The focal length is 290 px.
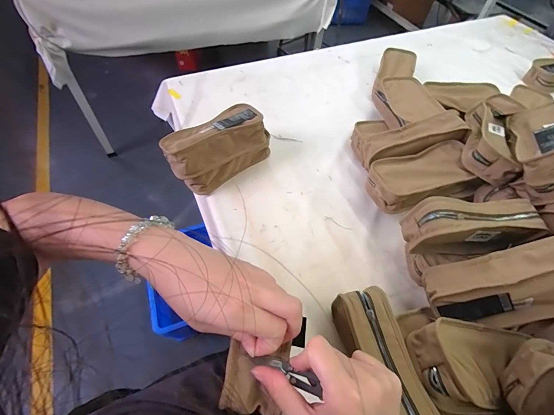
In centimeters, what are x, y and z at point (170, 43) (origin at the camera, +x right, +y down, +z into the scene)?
(-46.8, -72.5, 127.9)

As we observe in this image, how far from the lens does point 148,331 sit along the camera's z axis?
3.795 feet

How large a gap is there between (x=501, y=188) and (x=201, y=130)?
55.3cm

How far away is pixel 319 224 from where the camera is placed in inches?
21.26

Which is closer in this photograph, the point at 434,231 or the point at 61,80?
the point at 434,231

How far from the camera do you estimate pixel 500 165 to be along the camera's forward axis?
1.566 ft

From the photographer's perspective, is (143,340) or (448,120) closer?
(448,120)

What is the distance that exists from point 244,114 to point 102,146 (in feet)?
4.422

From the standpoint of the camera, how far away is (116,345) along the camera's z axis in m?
1.115

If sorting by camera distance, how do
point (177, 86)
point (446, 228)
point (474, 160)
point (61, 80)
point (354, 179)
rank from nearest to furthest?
point (446, 228) < point (474, 160) < point (354, 179) < point (177, 86) < point (61, 80)

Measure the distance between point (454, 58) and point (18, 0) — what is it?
1.472m

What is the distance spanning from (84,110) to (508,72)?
168.5cm

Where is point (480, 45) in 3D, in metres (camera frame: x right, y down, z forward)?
(0.658, -0.525, 0.939)

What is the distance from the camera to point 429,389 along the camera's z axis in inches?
12.88

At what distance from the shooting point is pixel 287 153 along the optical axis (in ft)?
2.108

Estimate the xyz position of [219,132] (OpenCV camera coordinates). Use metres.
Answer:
(-0.105, -0.135, 0.525)

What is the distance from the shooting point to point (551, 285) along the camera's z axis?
0.349 metres

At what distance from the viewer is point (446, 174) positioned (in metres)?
0.504

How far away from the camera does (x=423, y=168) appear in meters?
0.510

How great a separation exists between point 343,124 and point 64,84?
4.041 feet

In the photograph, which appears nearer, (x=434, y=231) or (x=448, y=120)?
(x=434, y=231)

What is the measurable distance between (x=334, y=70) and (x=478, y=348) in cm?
74.4

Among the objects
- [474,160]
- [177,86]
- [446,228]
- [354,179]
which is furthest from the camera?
[177,86]
